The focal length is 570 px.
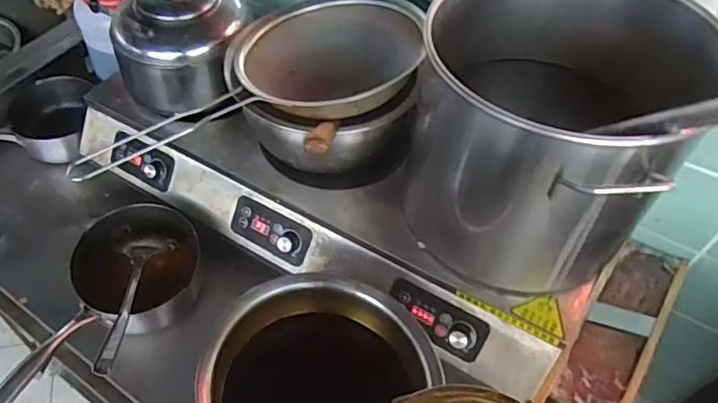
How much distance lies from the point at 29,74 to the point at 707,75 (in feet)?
3.70

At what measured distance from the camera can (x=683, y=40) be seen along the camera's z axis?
67.7 cm

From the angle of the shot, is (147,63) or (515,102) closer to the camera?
(515,102)

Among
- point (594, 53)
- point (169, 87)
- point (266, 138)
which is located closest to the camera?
point (594, 53)

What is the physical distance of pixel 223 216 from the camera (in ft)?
2.96

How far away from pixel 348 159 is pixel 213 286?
318mm

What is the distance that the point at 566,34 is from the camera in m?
0.74

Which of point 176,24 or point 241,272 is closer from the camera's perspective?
point 176,24

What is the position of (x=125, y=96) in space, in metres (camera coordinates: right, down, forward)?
(-0.426, -0.192, 0.979)

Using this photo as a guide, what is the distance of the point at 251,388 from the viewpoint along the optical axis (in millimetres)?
987

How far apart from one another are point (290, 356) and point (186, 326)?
0.658ft

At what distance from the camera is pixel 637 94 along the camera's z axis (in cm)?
73.0

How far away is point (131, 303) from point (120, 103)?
1.277ft

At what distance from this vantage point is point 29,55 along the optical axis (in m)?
1.18

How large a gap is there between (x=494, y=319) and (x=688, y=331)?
69.5cm

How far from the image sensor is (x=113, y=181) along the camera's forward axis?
3.477ft

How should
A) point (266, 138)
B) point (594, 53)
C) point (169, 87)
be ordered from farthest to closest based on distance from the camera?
point (169, 87) → point (266, 138) → point (594, 53)

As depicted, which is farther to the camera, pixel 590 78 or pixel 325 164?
pixel 325 164

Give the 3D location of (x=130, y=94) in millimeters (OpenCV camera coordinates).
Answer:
(-410, -192, 960)

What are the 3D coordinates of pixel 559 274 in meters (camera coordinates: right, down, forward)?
(0.235, 0.087, 0.736)

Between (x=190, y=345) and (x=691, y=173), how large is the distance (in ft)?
2.63

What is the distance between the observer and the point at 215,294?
918mm

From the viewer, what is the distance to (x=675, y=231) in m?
0.98
